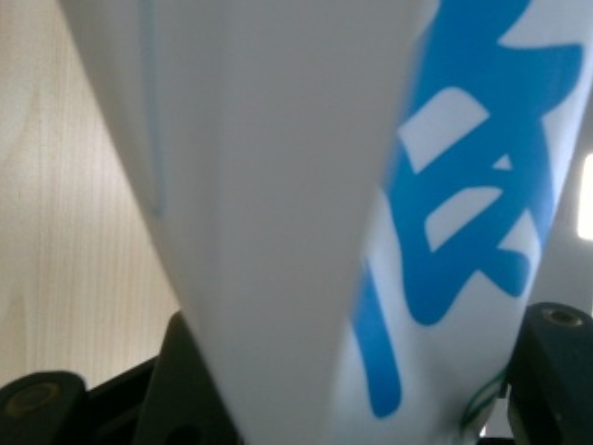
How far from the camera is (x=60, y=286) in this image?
0.200 m

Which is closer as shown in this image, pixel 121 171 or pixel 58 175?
pixel 58 175

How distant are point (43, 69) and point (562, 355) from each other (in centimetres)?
21.2

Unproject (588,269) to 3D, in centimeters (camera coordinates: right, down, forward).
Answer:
(106.2, 17.2, 139.5)

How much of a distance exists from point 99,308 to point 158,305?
3.21 inches

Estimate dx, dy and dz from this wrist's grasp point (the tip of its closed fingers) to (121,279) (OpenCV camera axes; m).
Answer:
(-0.124, 0.029, 0.146)

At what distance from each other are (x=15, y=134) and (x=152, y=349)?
0.635 ft

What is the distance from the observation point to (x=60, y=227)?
198 mm

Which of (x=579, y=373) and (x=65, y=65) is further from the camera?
(x=65, y=65)

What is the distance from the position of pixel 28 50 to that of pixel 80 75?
3.4 cm

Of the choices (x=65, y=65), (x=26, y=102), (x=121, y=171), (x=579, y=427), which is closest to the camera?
(x=579, y=427)

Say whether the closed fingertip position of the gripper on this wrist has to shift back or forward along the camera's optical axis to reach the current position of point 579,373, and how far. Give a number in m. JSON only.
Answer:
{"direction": "back", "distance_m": 0.055}

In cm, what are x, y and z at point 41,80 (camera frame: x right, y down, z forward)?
(-11.0, -6.1, 18.0)

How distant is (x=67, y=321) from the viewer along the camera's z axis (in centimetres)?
20.7

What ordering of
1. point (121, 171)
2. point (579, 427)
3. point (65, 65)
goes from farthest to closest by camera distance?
point (121, 171) > point (65, 65) > point (579, 427)

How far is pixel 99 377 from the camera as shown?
0.239 m

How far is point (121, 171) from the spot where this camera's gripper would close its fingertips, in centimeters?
18.5

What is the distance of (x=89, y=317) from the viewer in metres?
0.226

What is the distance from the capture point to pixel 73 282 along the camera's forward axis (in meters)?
0.210

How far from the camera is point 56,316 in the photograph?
199 mm

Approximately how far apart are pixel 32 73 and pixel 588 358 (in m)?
0.211

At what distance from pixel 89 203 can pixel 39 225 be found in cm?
3.8

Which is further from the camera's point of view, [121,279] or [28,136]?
[121,279]

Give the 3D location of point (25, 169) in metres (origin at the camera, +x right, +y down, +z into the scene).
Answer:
(-0.113, -0.022, 0.174)

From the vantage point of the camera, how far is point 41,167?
183 millimetres

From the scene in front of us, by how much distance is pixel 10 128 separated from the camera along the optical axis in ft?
0.541

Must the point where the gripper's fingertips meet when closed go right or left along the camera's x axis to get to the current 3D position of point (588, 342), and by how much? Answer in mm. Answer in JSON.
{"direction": "right", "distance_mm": 32}
